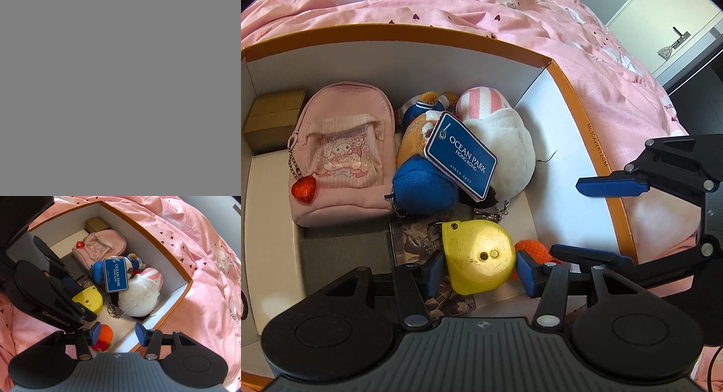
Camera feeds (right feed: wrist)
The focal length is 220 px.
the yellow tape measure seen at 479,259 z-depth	144 millimetres
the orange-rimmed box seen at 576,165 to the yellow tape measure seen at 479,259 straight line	118 millimetres
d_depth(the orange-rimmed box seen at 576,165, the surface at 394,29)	63 millimetres
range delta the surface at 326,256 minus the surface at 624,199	-68 millimetres
